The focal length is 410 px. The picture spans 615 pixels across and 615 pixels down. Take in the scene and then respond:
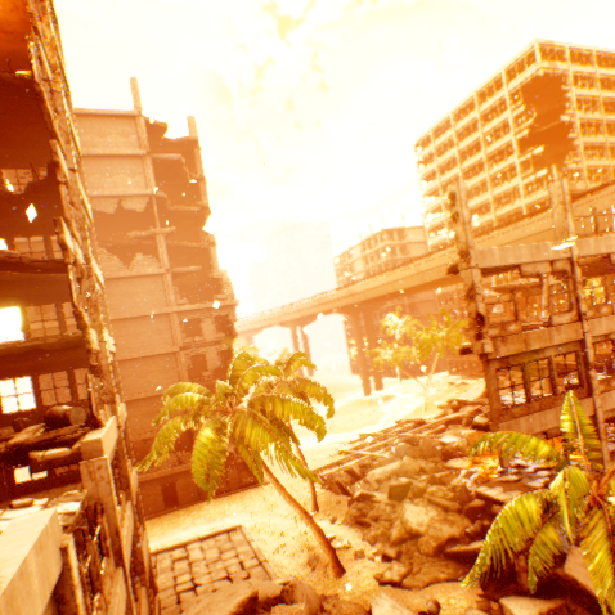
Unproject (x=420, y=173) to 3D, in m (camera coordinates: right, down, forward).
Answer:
(19.90, -23.35, 75.94)

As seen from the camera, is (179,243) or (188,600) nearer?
(188,600)

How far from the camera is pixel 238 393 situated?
1914cm

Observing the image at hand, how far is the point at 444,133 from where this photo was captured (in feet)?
245

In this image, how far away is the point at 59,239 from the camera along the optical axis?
10755mm

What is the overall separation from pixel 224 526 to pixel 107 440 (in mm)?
18420

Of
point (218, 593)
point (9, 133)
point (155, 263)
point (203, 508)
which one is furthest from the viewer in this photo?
point (155, 263)

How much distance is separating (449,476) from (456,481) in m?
0.90

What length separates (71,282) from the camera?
439 inches

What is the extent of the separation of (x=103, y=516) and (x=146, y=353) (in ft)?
78.3

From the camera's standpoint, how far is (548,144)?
63.0m

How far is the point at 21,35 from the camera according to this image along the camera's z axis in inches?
652

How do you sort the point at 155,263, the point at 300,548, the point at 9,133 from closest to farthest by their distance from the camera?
the point at 9,133 → the point at 300,548 → the point at 155,263

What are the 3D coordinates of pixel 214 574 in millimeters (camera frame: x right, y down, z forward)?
(-4712, 13495, 19468)

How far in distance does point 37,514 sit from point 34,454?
5601mm

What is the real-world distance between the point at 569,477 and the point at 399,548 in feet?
43.1

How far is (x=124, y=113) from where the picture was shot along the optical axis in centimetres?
3322

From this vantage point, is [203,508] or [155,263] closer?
[203,508]

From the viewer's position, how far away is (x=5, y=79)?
534 inches

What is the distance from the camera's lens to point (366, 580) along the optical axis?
55.9ft

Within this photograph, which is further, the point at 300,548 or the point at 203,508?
the point at 203,508

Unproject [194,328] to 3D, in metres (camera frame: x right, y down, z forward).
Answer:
(-11.78, 2.42, 42.82)

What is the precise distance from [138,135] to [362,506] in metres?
31.8
